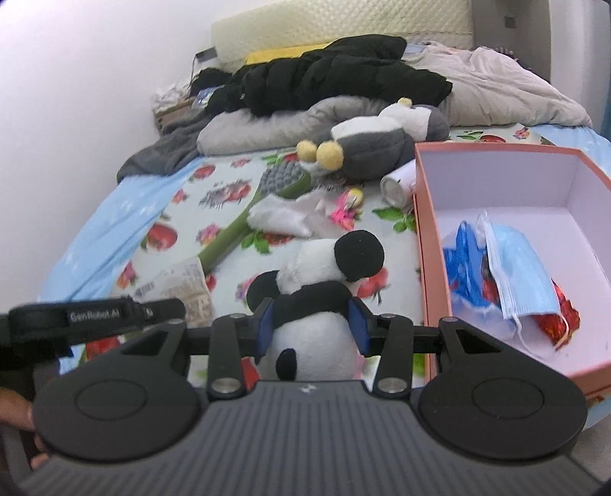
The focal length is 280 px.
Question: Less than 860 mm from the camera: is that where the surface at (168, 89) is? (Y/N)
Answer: N.

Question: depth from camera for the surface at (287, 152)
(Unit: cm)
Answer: Maybe 69.5 cm.

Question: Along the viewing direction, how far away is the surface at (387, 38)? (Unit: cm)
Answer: Roughly 80.9 cm from the viewpoint.

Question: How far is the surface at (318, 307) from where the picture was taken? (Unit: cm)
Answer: That's 13.3 cm.

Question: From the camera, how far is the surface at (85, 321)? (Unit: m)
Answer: Its depth is about 0.113 m.

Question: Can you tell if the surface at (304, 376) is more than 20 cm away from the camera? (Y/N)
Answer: N.

